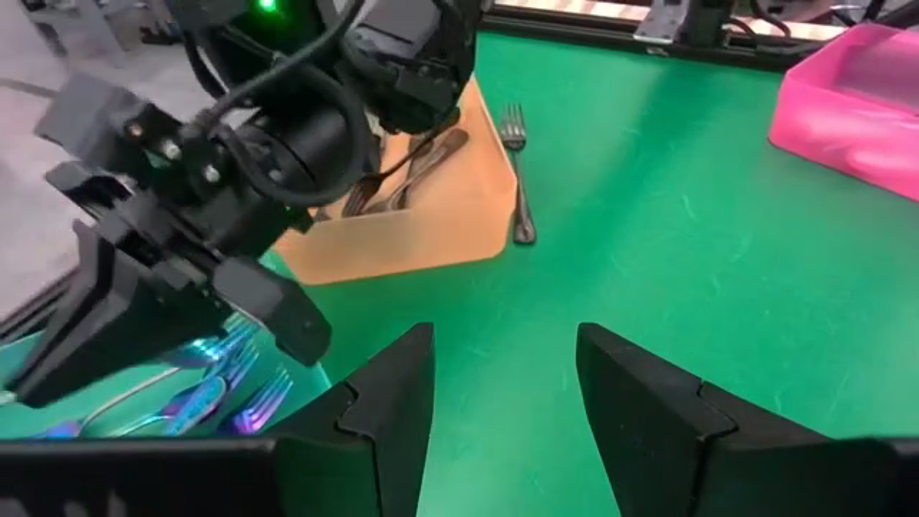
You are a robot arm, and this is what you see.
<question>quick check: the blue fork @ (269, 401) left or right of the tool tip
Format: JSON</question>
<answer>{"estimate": "left"}</answer>
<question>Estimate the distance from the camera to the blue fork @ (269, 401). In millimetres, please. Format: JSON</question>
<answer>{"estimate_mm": 282}</answer>
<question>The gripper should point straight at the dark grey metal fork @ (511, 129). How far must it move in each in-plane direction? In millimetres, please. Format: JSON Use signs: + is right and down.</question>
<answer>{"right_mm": 39, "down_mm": -20}</answer>
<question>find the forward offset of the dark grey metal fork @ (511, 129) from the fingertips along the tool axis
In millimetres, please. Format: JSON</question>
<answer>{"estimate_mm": 414}</answer>
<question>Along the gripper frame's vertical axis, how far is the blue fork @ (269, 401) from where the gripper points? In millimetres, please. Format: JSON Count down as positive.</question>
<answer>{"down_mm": 120}</answer>
